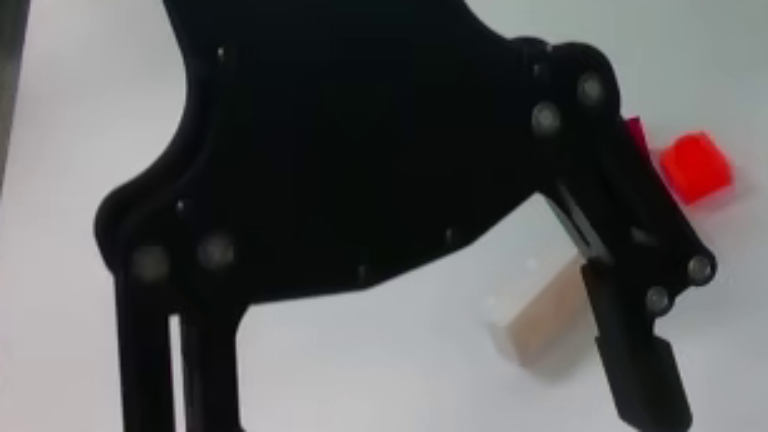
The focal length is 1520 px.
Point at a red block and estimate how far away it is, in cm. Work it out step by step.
Pixel: (698, 167)
Edge pixels: (678, 136), (713, 198)
Apparent size = √((713 - 678)² + (198 - 136)²) = 71 px
Real size ≈ 2.0 cm
Distance from the camera = focal length · real size / apparent size = 1520 · 2.0 / 71 = 42.8 cm
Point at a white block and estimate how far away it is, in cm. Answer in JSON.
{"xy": [530, 312], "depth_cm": 39.2}
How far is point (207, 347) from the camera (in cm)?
24.7
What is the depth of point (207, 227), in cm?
24.2
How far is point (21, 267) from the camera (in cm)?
48.9
